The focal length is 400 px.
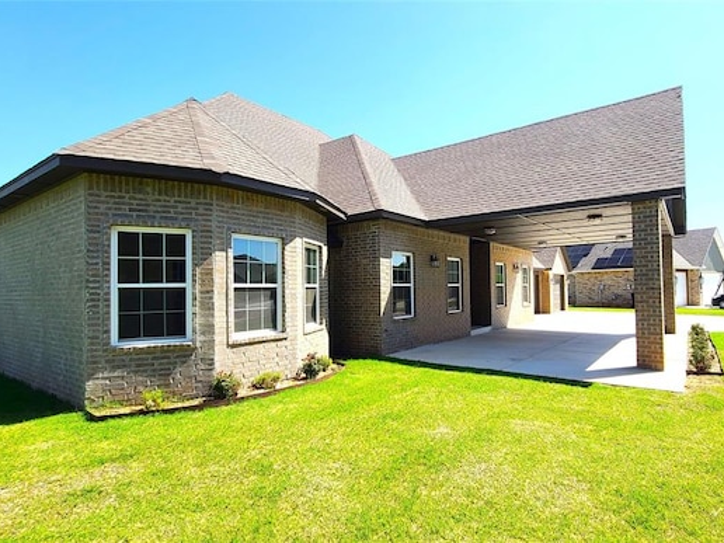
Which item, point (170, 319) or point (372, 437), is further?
point (170, 319)

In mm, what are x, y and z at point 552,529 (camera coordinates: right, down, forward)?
(1418, 1929, 3056)

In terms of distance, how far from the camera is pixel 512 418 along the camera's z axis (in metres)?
5.60

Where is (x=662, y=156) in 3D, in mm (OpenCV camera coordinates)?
(6891, -2638, 9442)

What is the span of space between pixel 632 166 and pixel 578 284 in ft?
93.6

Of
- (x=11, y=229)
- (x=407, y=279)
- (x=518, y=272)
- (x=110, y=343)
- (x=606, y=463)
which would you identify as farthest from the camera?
(x=518, y=272)

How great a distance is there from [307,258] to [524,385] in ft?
16.8

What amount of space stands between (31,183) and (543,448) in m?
8.40

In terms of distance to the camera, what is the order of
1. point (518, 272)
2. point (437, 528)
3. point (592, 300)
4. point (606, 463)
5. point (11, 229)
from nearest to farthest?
point (437, 528)
point (606, 463)
point (11, 229)
point (518, 272)
point (592, 300)

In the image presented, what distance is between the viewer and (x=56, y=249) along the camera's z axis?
259 inches

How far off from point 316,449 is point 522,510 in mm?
2198

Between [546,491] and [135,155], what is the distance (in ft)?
21.9

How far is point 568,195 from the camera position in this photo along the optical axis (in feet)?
32.5

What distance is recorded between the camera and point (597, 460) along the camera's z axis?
4.26 m

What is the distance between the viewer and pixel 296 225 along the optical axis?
815 centimetres

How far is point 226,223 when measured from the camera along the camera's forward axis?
6827 millimetres

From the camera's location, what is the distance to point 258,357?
23.8 feet

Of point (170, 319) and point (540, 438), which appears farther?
point (170, 319)

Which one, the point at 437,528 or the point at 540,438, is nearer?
the point at 437,528

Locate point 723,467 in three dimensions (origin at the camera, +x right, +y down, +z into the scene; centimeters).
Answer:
(358, 195, 410)

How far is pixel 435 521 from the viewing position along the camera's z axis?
317 cm

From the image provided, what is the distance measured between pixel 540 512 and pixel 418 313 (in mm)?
8706

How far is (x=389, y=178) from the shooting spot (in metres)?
13.6
